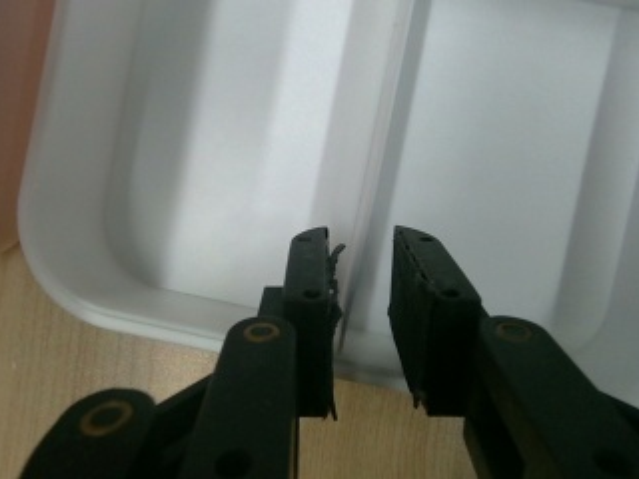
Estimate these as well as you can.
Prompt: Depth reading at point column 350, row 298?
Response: 10.9 cm

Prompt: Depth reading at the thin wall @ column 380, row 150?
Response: 12.4 cm

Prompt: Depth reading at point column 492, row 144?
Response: 12.4 cm

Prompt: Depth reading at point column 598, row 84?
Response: 12.2 cm

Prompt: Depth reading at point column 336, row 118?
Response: 12.5 cm

